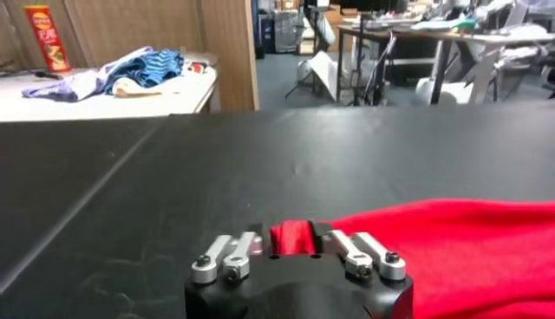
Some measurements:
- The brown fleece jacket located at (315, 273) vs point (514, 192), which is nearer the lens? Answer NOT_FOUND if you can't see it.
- NOT_FOUND
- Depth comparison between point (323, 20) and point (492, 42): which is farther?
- Point (323, 20) is the farther one.
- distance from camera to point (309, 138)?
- 44.1 cm or so.
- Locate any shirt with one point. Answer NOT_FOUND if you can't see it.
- (451, 252)
